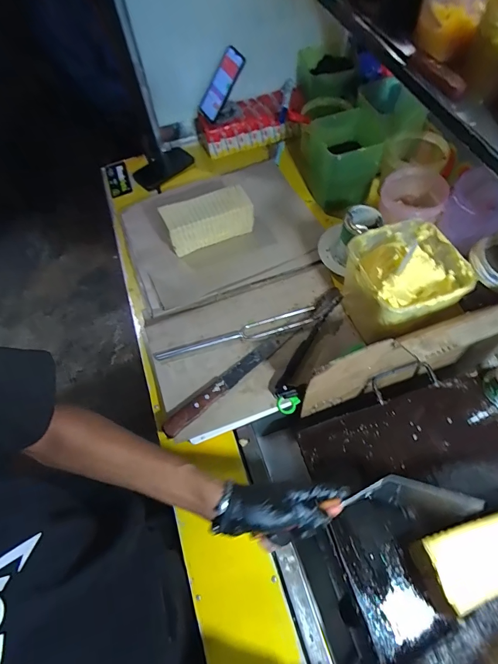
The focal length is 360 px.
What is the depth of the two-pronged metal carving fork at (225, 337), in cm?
67.1
